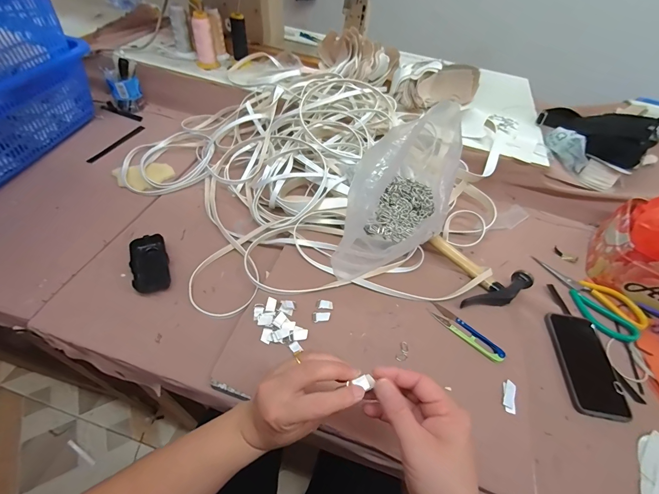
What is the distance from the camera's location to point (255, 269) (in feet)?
1.688

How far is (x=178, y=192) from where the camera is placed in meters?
0.631

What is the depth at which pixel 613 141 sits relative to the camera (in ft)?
2.178

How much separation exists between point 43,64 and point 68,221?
0.322 m

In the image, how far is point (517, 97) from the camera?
2.859 feet

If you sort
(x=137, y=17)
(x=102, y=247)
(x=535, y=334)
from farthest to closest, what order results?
(x=137, y=17) > (x=102, y=247) > (x=535, y=334)

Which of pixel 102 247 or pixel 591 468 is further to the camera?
pixel 102 247

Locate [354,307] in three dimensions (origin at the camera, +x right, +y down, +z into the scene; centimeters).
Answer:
(3.8, 9.4, 47.3)

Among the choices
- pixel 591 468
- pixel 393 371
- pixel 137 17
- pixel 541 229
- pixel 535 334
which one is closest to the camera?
pixel 393 371

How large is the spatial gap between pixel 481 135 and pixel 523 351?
481 millimetres

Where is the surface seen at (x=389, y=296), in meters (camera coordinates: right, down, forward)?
(0.096, 0.079, 0.491)

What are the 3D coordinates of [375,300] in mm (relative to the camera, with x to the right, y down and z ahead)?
(73, 84, 484)

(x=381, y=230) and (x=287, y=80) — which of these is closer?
(x=381, y=230)

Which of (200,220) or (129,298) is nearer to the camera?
(129,298)

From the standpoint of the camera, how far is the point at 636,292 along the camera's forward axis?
21.22 inches

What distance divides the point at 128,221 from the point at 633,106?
134.8cm

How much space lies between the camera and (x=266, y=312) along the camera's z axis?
0.449 m

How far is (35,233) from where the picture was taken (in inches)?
21.12

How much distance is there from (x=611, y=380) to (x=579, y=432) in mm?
100

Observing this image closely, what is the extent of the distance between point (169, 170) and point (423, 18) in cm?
184.1

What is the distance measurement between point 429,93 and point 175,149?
603 millimetres

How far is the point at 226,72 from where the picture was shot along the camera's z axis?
809 millimetres

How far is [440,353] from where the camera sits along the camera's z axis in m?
0.440
